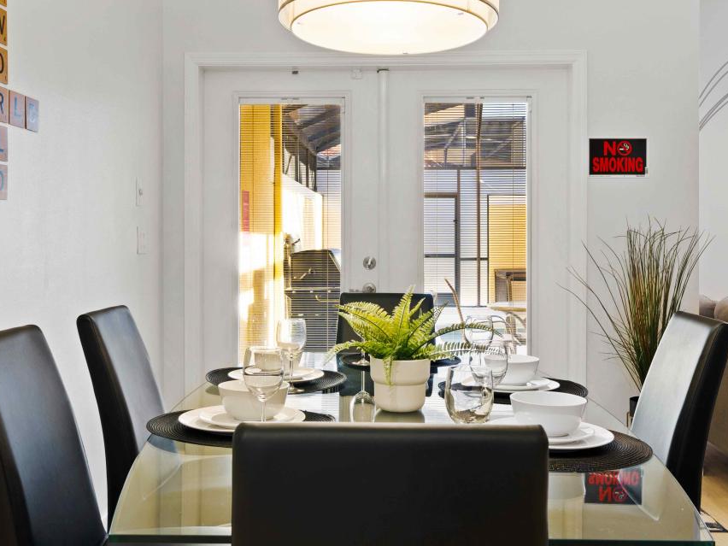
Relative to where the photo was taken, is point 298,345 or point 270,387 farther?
point 298,345

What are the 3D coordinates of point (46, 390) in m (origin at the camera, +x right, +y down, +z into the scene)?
(-0.65, 0.24, 1.78)

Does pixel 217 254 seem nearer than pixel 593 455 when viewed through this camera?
No

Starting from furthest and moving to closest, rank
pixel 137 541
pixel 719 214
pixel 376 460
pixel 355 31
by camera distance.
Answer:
1. pixel 719 214
2. pixel 355 31
3. pixel 137 541
4. pixel 376 460

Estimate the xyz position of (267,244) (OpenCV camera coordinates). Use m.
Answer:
(-0.46, -0.14, 4.14)

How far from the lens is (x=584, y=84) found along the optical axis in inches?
155

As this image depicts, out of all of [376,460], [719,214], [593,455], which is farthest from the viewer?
[719,214]

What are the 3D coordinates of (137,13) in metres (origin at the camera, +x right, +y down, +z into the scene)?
(-0.95, -1.09, 3.59)

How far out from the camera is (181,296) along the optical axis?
13.2ft

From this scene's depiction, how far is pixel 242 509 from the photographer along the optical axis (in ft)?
3.45

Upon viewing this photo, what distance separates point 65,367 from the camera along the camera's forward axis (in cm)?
285

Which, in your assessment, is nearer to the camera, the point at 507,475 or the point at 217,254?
the point at 507,475

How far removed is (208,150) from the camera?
4.11 m

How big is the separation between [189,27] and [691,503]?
3216 mm

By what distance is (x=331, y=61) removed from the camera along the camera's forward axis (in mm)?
4002

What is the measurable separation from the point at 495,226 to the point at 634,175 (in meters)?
0.68

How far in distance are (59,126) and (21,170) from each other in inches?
13.3

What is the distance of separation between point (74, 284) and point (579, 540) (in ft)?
6.77

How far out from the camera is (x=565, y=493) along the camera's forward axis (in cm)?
148

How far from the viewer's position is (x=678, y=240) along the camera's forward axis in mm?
3992

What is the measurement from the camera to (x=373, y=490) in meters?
1.04

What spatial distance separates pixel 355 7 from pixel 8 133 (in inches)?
41.3

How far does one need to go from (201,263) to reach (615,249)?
6.32 feet
